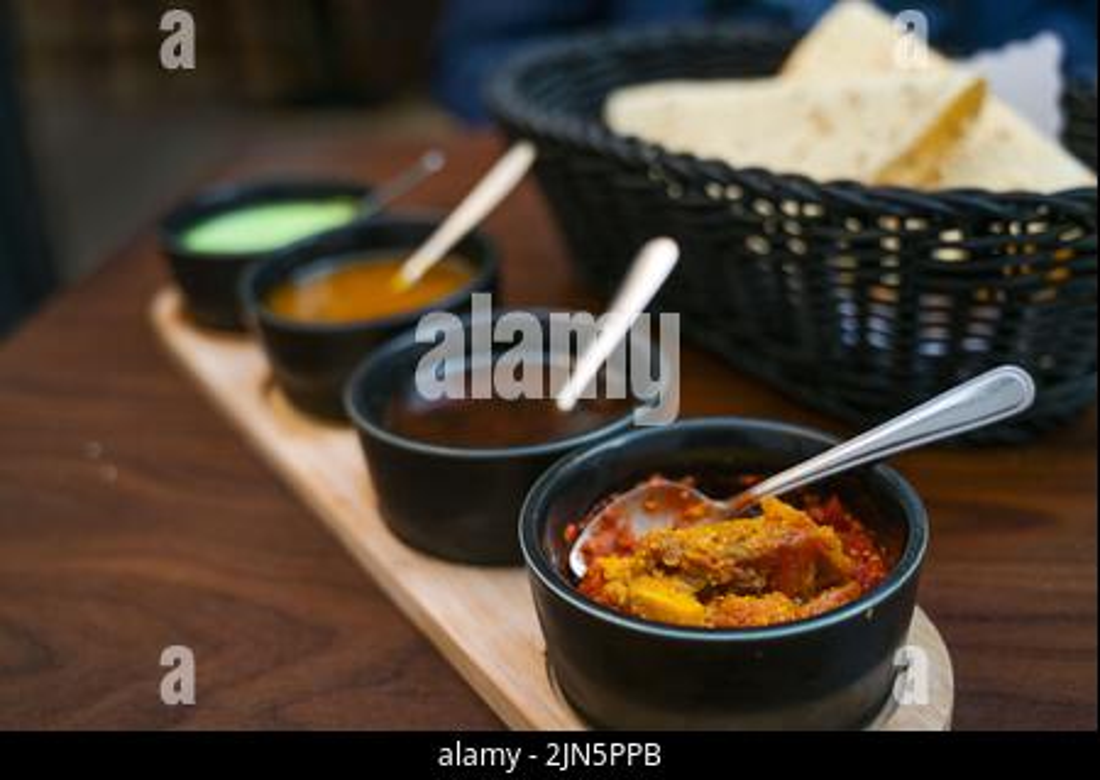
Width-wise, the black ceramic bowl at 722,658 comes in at 0.09 m.
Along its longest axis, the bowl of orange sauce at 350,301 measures 0.08 m.
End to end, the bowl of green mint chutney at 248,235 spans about 0.08 m.
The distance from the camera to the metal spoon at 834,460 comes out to 0.45 m.
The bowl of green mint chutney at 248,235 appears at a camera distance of 0.72 m.
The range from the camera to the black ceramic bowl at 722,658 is 0.41 m.
